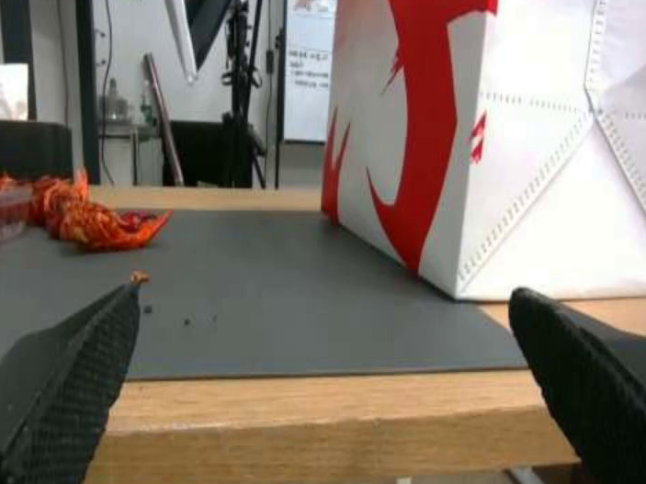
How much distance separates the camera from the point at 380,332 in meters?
0.23

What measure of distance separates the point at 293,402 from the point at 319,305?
9.9 centimetres

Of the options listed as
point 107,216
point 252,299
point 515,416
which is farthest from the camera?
point 107,216

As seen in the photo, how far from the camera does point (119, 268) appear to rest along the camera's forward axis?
31.5 centimetres

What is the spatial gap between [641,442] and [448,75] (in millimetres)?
236

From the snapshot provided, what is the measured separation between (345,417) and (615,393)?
9.0cm

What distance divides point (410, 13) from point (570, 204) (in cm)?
14.6

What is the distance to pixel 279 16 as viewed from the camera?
2.56m

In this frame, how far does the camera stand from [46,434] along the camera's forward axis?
0.239ft

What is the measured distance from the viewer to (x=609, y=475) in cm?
8.9

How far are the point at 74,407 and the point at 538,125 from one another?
0.28 m

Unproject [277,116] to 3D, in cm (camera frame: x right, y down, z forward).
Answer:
(-27.0, -54.5, 261.0)

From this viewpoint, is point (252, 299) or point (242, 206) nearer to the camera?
point (252, 299)

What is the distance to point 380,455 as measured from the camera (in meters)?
0.16

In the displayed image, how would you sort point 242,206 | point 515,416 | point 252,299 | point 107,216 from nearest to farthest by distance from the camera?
1. point 515,416
2. point 252,299
3. point 107,216
4. point 242,206

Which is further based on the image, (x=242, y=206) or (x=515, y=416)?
(x=242, y=206)

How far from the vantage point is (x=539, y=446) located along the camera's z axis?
0.579ft

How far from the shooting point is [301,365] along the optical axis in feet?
0.63

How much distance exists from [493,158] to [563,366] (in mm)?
195

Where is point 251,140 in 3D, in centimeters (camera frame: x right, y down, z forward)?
(-34.8, -36.4, 215.6)

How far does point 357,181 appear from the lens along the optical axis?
0.41 m

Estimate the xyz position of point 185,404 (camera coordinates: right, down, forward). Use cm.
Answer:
(-5.1, 4.6, 16.0)

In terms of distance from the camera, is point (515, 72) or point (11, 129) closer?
point (515, 72)
